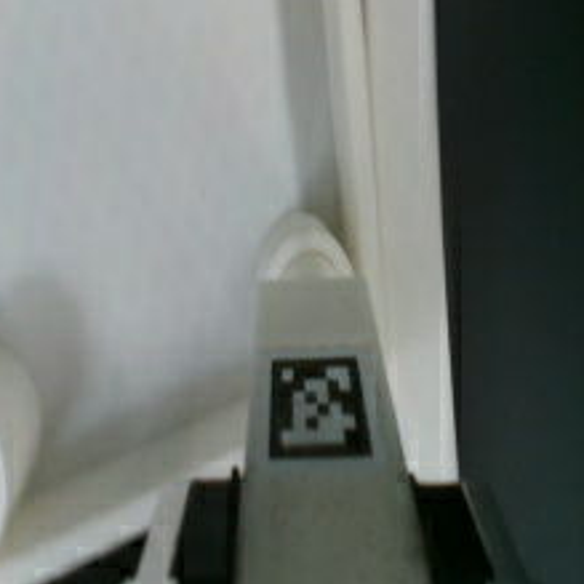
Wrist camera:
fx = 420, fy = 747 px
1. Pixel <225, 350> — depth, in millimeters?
Its depth is about 166 millimeters.
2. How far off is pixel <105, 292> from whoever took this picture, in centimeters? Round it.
16 centimeters or so.
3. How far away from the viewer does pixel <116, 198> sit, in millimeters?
About 153 millimeters.
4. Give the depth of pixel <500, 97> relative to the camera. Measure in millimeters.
The camera is 168 millimeters from pixel <500, 97>.
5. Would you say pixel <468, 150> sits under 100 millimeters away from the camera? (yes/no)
no
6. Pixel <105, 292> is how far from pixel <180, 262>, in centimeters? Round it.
roughly 3 centimeters
